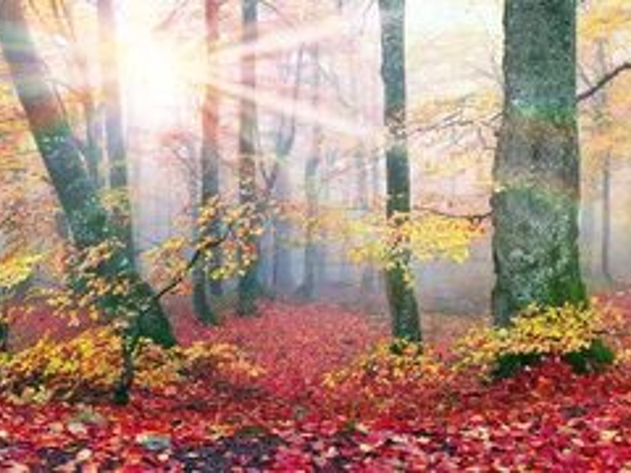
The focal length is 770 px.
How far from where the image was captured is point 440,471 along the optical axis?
5161 mm

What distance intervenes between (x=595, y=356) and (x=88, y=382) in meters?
5.23

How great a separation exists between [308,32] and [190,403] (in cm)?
1418

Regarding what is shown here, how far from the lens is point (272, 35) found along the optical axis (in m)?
21.3

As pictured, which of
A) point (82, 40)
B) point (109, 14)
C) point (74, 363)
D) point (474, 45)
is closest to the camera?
point (74, 363)

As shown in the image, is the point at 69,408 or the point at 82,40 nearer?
the point at 69,408

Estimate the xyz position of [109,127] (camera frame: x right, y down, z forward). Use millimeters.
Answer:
(-4486, -2431, 18100)

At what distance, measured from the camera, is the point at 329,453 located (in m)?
5.49

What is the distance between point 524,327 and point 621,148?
575 inches

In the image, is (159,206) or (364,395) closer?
(364,395)

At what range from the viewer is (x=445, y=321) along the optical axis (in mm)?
18895

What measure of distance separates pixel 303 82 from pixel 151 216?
3147 centimetres

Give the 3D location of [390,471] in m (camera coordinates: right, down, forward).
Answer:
(0.51, 1.58, 5.16)

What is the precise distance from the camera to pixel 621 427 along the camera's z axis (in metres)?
5.88

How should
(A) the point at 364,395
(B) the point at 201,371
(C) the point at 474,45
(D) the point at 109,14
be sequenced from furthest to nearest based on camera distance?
(C) the point at 474,45, (D) the point at 109,14, (B) the point at 201,371, (A) the point at 364,395

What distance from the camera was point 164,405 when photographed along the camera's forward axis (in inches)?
338

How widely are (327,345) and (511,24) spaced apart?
9224 millimetres

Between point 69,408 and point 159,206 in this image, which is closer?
point 69,408

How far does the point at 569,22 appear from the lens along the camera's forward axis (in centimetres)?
699

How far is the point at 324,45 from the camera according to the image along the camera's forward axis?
2348 centimetres

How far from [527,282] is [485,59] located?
67.2 feet

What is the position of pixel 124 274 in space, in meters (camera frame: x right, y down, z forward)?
(-2.25, 0.46, 9.83)

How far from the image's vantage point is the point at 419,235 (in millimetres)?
7756
